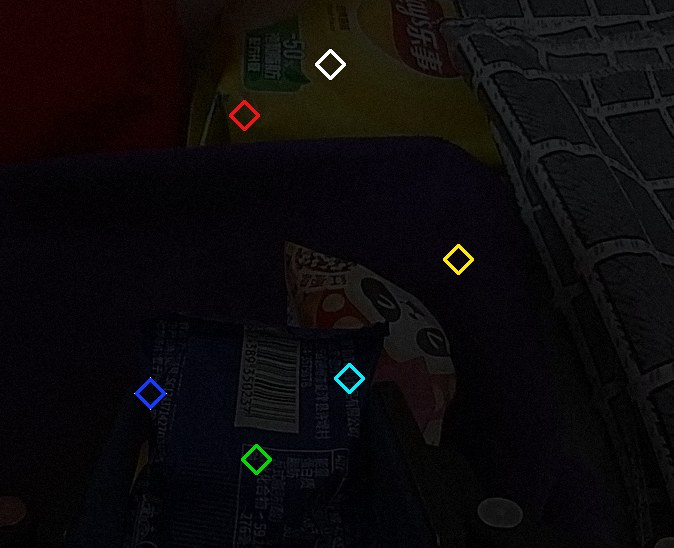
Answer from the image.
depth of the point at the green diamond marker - 0.105 m
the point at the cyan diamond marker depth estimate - 0.121 m
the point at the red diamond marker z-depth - 0.242 m
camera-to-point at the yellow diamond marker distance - 0.207 m
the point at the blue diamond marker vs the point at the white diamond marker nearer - the point at the blue diamond marker
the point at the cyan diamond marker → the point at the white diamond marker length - 0.174 m
